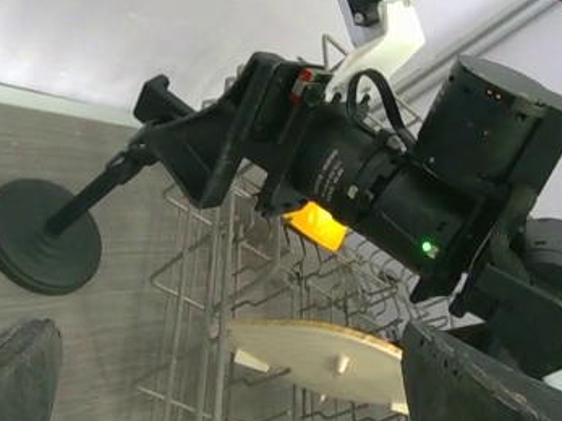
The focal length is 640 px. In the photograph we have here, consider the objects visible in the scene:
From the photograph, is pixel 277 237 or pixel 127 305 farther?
pixel 277 237

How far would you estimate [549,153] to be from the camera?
1.087 feet

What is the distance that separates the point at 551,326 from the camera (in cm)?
33.1

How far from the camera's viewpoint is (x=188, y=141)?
0.402 meters

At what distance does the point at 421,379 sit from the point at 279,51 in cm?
69.9

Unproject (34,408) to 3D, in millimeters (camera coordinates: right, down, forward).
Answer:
(-50, 40, 123)

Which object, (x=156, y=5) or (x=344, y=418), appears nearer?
(x=156, y=5)

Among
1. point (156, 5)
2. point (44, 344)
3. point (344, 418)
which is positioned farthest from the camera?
point (344, 418)

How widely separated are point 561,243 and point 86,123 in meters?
0.493

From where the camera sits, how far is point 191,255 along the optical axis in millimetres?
694

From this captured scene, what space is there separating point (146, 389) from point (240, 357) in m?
0.092

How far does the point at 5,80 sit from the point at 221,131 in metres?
0.360

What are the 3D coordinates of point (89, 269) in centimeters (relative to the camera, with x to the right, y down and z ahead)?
(-17.3, 5.3, 56.3)

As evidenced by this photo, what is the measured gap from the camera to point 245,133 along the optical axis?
36.4 cm

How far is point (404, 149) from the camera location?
1.216ft

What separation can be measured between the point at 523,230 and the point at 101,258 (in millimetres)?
390

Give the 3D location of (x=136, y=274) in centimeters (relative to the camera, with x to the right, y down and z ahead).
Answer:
(-14.3, 6.4, 62.2)

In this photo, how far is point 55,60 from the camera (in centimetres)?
65.8

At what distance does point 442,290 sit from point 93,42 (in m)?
0.460

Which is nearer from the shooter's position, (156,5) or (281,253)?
(156,5)

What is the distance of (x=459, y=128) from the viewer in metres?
0.339

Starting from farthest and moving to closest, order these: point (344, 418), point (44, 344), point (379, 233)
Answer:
point (344, 418), point (379, 233), point (44, 344)

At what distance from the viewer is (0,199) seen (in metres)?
0.529
